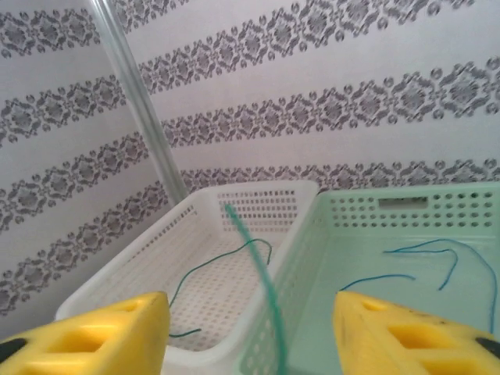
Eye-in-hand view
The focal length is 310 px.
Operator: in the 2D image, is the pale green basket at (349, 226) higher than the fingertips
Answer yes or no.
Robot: Yes.
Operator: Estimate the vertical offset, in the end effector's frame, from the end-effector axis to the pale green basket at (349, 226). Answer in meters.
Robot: down 0.202
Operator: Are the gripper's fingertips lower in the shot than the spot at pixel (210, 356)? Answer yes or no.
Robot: No.
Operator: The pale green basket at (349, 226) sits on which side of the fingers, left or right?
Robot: right
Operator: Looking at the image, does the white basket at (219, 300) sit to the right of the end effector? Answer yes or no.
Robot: No.
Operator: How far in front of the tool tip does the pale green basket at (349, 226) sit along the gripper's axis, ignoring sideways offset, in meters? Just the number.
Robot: 0.363
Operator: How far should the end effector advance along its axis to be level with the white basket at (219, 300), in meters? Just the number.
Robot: 0.276
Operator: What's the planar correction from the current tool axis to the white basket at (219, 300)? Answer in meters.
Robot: left 0.045 and down 0.277
